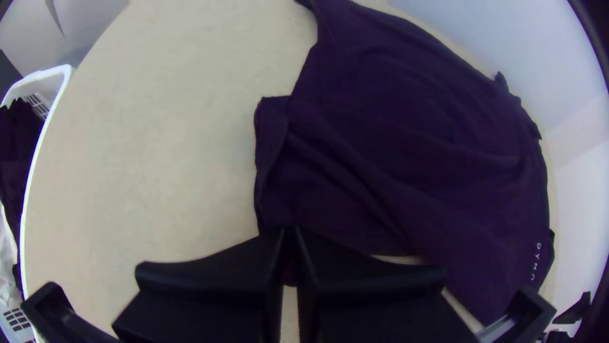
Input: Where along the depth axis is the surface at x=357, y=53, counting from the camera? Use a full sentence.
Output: Along the camera's viewing axis, the surface at x=357, y=53 is 189 mm out.
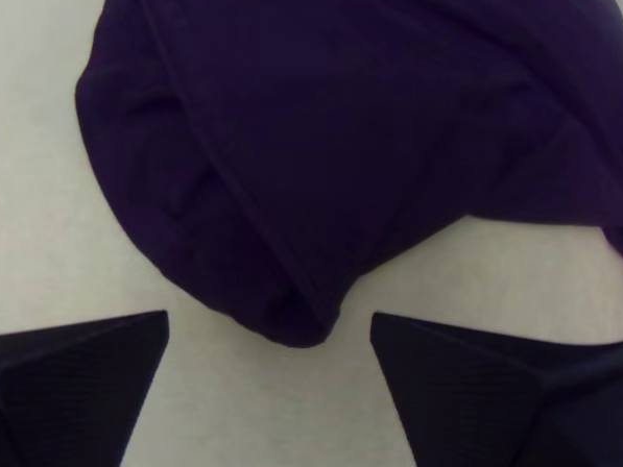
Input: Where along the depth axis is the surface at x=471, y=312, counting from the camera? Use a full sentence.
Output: Along the camera's viewing axis, the surface at x=471, y=312 is 184 mm out.
